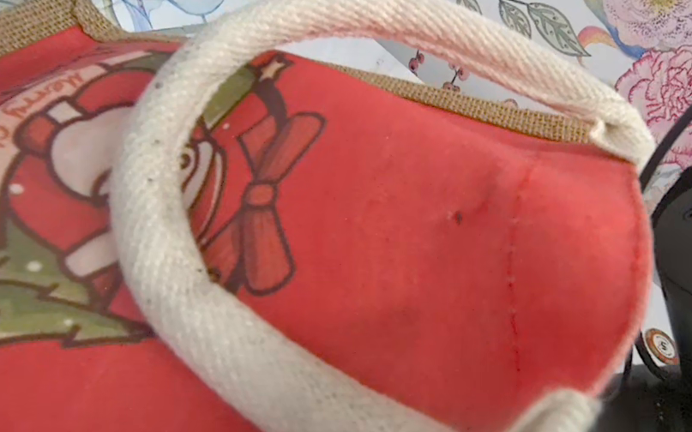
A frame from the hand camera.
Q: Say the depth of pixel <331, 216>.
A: It's 14.3 centimetres away.
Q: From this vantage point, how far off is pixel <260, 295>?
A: About 13.3 centimetres from the camera.
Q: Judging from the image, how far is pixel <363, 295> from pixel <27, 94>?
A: Straight line: 11.4 centimetres.
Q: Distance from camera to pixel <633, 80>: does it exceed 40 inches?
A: no
